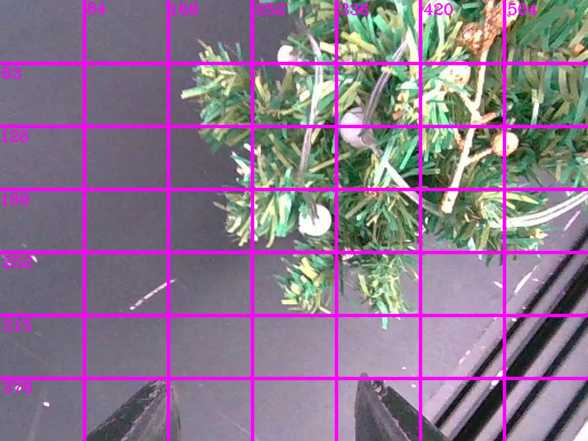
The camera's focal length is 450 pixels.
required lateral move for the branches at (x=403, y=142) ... right
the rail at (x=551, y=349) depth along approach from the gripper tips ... 221 mm
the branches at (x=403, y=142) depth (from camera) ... 139 mm
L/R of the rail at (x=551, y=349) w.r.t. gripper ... right
